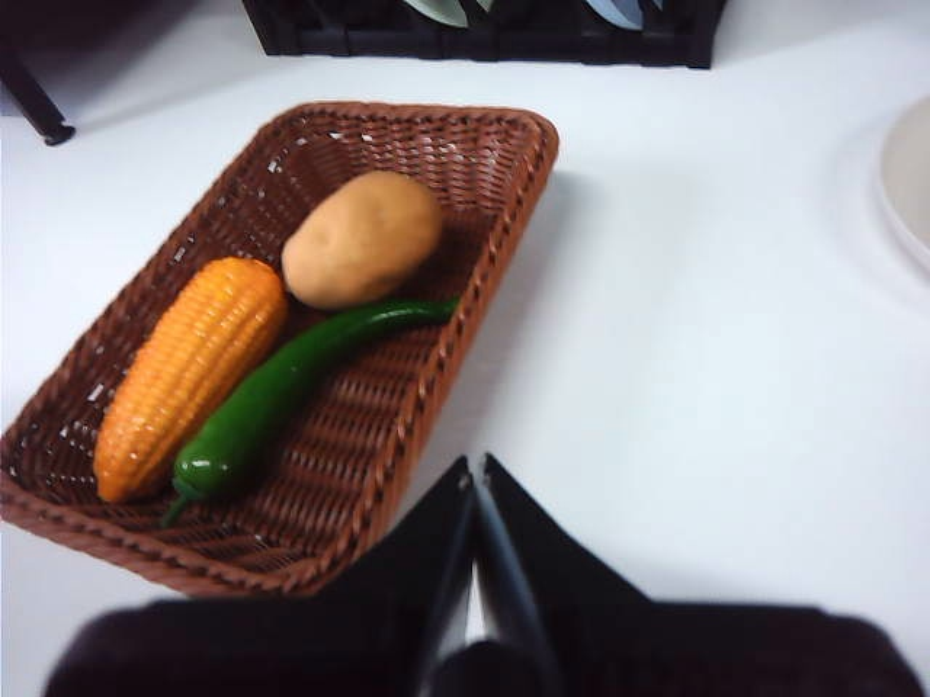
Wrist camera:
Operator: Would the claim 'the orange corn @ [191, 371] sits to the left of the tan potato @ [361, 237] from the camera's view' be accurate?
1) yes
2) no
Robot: 1) yes
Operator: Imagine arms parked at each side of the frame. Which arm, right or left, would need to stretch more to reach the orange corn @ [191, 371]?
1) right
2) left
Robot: 1) right
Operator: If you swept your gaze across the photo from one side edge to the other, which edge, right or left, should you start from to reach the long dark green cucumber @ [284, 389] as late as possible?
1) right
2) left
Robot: 1) right
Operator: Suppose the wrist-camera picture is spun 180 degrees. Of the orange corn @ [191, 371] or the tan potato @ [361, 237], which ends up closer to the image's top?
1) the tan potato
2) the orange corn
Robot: 2) the orange corn
